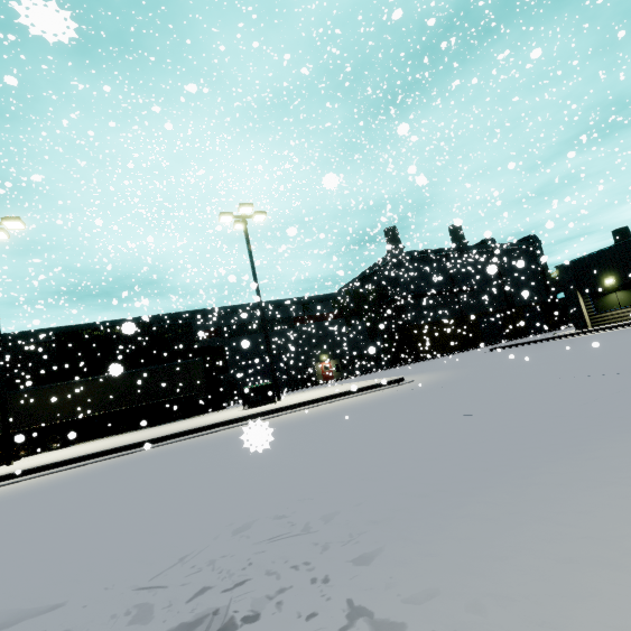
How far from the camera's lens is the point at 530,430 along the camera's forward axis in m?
3.74

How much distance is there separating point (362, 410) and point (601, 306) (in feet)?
79.6

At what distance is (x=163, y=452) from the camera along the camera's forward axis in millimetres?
9146

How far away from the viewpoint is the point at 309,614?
1580mm

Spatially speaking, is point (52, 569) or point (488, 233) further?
point (488, 233)

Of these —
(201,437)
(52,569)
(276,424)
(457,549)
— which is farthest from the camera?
(201,437)

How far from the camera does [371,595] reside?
1.62 meters

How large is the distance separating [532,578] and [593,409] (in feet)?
11.0

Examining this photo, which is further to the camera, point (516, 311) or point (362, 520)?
point (516, 311)

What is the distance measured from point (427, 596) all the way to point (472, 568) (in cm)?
30

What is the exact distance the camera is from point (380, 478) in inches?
129

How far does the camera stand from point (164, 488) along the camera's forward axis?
487cm

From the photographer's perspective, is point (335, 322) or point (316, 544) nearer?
point (316, 544)

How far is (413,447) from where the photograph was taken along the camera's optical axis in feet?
13.5

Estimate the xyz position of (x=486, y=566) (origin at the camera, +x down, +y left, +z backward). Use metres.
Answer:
(1.19, -0.81, -1.66)

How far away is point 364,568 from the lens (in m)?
1.83

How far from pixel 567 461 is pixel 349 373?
43015 millimetres

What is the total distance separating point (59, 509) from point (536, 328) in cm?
6812

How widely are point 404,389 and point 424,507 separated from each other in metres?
9.97

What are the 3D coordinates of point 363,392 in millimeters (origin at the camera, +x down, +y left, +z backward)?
(3009, -1853, -13696)

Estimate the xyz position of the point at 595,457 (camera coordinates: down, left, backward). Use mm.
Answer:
(1073, -2100, -2651)

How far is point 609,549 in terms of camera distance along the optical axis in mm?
1597

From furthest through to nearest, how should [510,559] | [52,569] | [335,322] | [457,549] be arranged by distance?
[335,322]
[52,569]
[457,549]
[510,559]
